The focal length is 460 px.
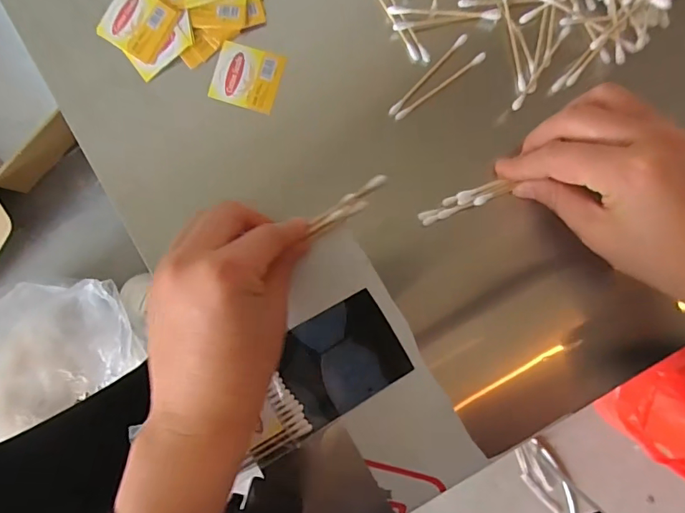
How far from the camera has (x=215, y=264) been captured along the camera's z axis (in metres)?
0.214

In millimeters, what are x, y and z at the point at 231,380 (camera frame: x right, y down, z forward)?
(-53, 59, 222)

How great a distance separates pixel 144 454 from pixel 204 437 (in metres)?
0.032

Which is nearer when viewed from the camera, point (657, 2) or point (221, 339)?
point (221, 339)

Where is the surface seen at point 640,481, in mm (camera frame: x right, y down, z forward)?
(475, 359, 739)

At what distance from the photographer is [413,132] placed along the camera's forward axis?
65.8cm

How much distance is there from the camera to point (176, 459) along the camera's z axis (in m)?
0.212

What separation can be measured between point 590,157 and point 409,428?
0.617ft

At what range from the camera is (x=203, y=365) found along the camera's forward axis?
0.218 meters

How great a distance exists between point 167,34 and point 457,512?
756 millimetres

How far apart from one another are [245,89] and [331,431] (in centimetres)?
23.4

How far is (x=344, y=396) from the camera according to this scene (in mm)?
293

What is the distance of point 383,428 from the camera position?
0.292m

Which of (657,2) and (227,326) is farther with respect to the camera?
(657,2)

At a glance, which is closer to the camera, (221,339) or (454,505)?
(221,339)

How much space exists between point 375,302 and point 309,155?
1.264 feet

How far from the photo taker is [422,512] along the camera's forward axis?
717 mm

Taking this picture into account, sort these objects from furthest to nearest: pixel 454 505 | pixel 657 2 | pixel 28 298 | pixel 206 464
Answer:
pixel 454 505, pixel 28 298, pixel 657 2, pixel 206 464

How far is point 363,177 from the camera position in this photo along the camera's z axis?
672 millimetres

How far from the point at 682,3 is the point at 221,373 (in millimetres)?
620

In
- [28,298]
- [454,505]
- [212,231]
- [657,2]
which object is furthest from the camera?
[454,505]

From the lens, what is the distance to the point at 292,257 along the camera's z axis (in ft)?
0.910

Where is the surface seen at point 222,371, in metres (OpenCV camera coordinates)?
(-0.057, 0.055, 0.220)
